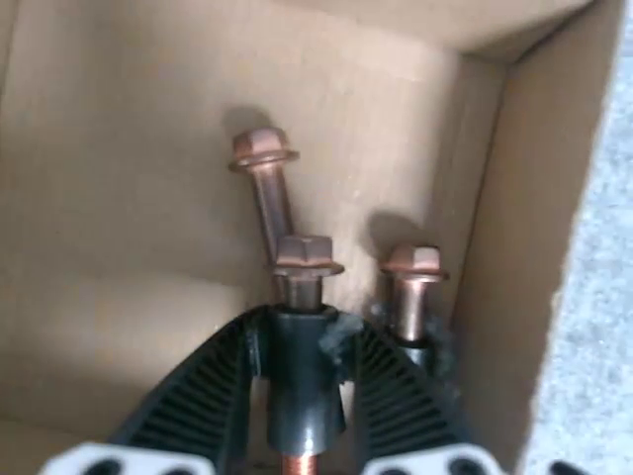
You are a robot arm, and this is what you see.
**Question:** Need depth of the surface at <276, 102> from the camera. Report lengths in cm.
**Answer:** Roughly 13.0 centimeters.

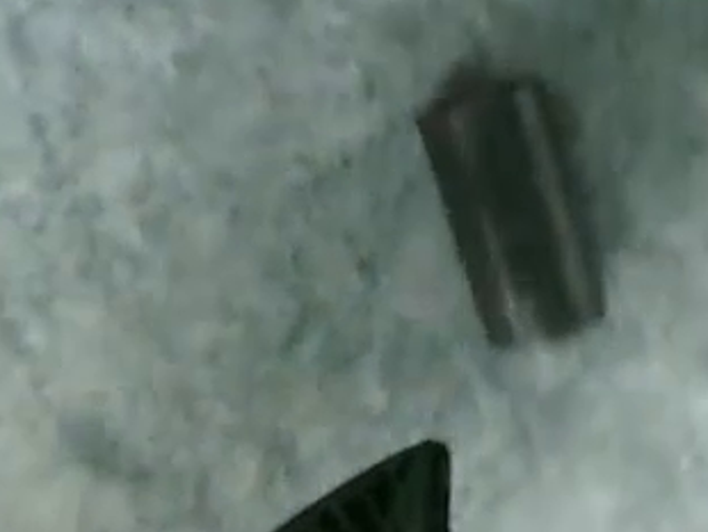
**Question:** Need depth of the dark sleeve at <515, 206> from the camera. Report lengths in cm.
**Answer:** Roughly 13.9 centimeters.

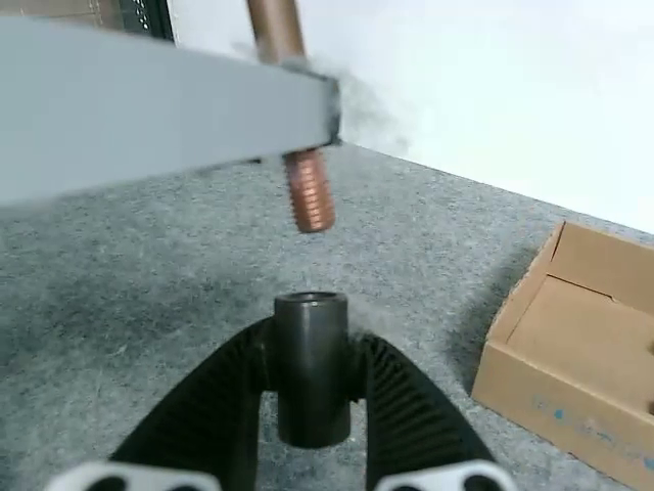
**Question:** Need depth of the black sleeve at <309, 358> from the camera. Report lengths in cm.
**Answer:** Roughly 10.8 centimeters.

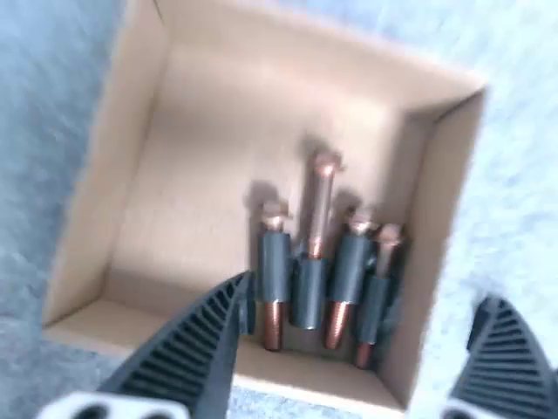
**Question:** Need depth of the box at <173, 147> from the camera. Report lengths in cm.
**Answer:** Roughly 20.9 centimeters.

